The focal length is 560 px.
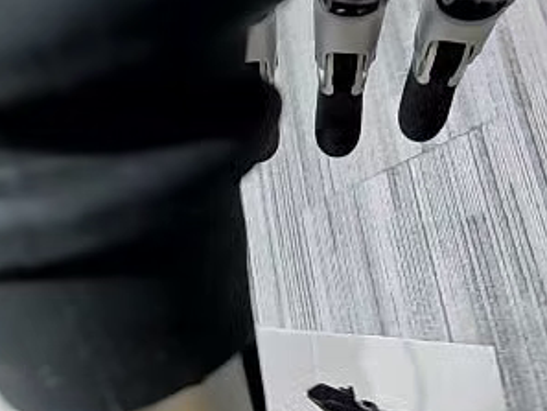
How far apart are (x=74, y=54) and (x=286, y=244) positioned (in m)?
0.789

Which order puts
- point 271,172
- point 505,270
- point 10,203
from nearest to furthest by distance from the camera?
point 10,203 → point 505,270 → point 271,172

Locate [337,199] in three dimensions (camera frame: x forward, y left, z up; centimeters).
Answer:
(77.8, -9.1, 0.7)

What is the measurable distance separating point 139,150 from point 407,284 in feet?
2.154

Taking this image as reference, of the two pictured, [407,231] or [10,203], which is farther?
[407,231]

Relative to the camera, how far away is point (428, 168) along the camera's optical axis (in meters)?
0.684

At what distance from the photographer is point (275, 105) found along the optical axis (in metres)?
0.076

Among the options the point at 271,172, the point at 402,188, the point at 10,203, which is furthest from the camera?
the point at 271,172

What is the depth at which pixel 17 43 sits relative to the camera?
1.79 inches

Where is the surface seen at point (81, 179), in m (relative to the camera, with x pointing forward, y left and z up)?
(0.053, 0.018, 0.002)

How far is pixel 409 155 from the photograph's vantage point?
70.8 cm

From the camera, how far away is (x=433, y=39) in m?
0.143

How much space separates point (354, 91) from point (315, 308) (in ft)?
2.063

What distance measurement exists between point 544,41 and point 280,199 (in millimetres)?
416

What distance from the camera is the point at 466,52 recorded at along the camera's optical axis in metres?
0.148

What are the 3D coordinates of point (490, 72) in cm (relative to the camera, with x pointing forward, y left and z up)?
(64.6, -25.5, 15.5)

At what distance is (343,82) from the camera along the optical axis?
0.170m

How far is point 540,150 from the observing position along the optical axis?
1.927 ft

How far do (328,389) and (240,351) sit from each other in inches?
11.61

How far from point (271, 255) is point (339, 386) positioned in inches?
19.70

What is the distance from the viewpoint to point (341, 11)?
0.470 feet

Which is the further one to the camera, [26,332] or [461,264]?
[461,264]
